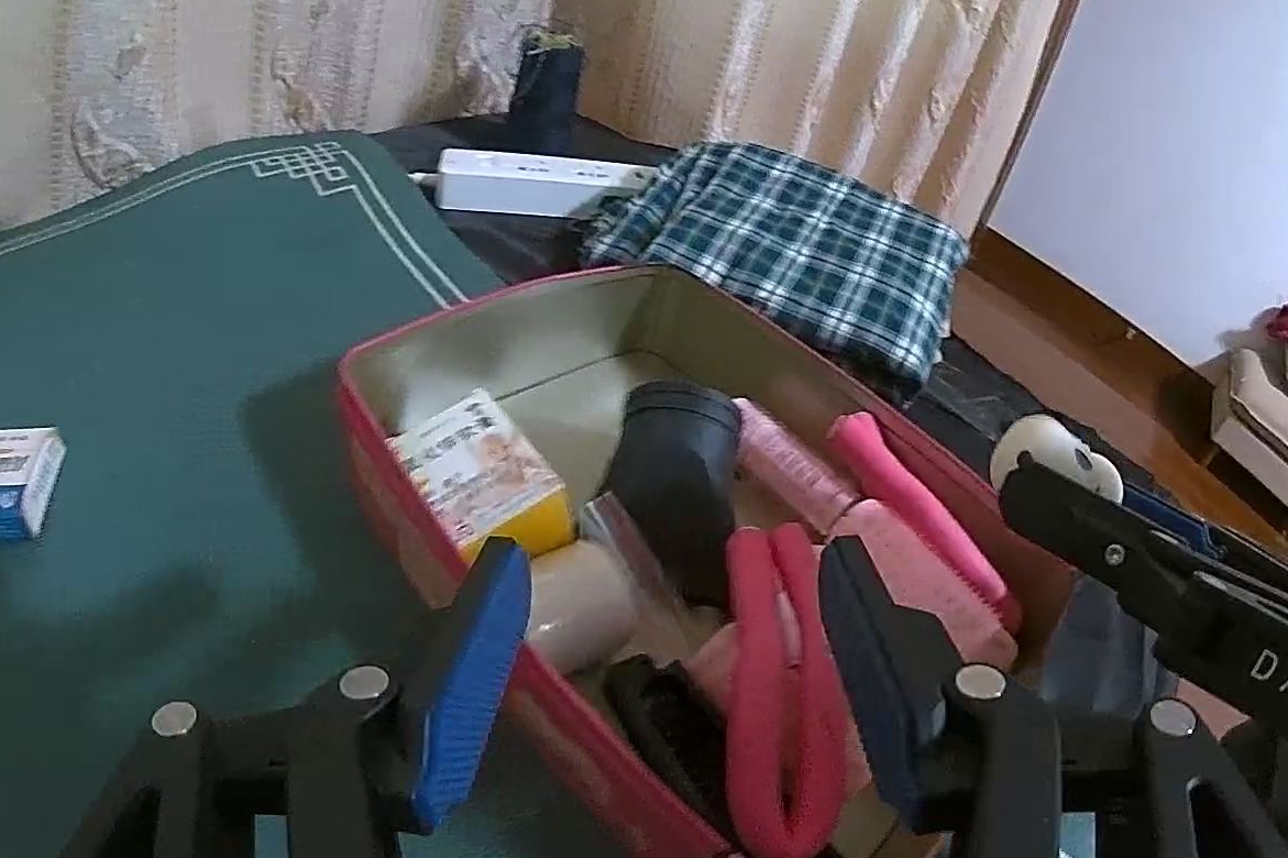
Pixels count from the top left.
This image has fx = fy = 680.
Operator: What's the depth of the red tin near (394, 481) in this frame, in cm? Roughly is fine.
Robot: Maybe 20cm.
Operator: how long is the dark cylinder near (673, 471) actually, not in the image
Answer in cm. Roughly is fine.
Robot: 7cm.
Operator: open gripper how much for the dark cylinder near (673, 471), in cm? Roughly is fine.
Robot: I'd estimate 5cm.
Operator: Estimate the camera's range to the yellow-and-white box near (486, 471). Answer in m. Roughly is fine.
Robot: Somewhere near 0.20m.
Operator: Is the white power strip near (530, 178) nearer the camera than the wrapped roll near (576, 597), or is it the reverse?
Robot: That's the wrapped roll.
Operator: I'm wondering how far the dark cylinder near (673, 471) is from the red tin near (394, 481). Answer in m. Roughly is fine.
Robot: About 0.10m.
